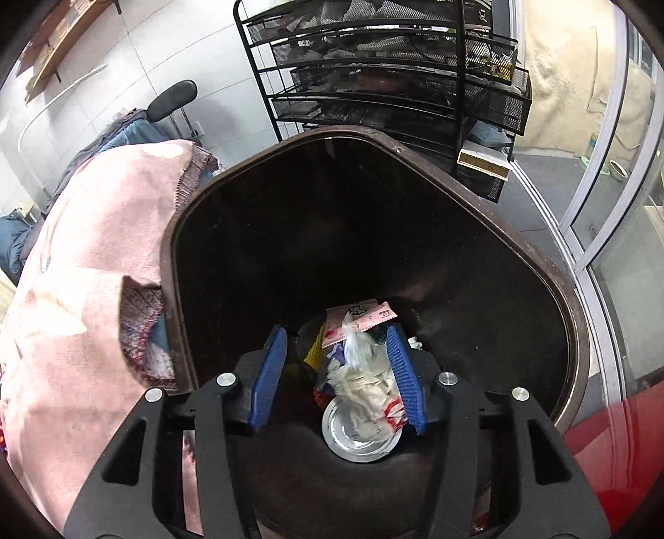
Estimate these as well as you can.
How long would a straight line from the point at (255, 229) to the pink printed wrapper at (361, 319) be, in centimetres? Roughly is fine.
19 centimetres.
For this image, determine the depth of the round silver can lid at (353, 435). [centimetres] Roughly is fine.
24 centimetres.
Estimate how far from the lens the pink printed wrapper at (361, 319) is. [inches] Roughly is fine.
14 inches.
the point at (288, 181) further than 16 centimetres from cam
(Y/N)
Y.
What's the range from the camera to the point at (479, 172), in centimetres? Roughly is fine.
36 centimetres.
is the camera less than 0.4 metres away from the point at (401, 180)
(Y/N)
Y.
